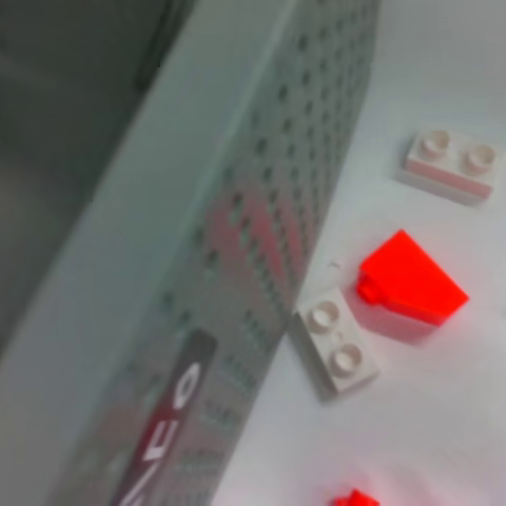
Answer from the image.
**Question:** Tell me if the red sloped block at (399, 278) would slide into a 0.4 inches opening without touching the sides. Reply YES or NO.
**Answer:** NO

